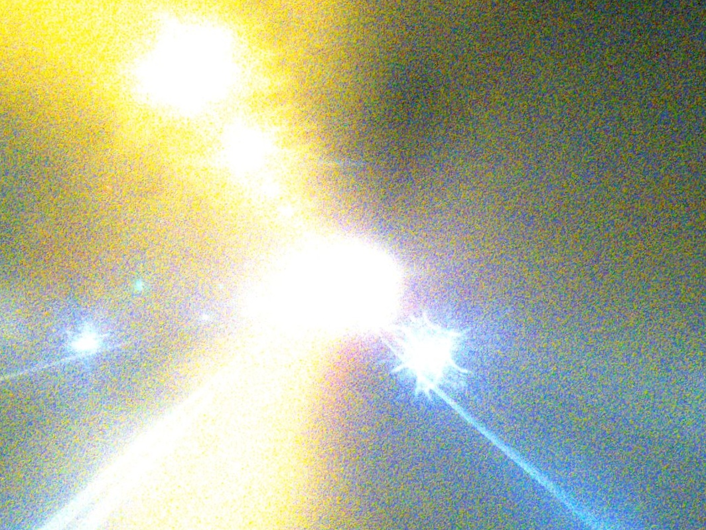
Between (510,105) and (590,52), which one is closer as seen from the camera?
(590,52)

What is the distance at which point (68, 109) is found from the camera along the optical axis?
21.0m

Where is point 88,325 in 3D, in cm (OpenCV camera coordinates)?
(-753, 163, 3034)

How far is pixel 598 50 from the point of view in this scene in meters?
12.6

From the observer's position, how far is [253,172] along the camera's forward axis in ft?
110

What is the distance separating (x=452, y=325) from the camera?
3028 cm

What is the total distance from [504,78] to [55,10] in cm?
712

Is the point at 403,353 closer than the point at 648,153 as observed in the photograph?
No

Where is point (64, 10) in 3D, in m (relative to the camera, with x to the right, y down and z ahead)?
(-3.88, -3.24, 14.34)

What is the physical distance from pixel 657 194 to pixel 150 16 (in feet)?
24.0

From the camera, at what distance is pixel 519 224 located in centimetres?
1973

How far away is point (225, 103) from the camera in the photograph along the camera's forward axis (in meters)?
22.2

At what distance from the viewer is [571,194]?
15.5 m

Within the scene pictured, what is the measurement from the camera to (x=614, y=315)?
1324 cm

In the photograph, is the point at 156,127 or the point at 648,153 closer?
the point at 648,153

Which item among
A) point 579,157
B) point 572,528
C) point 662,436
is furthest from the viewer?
point 579,157

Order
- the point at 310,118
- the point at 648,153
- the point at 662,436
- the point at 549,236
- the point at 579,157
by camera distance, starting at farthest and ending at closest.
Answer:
the point at 310,118 → the point at 549,236 → the point at 579,157 → the point at 648,153 → the point at 662,436

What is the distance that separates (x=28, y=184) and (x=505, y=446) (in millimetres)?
16939

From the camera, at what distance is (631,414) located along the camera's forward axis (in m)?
11.9

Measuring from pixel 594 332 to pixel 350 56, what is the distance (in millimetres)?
6250

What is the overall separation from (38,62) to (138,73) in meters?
1.85

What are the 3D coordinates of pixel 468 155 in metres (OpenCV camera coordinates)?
(2.54, -2.28, 23.63)

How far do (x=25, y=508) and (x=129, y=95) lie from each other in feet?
48.6
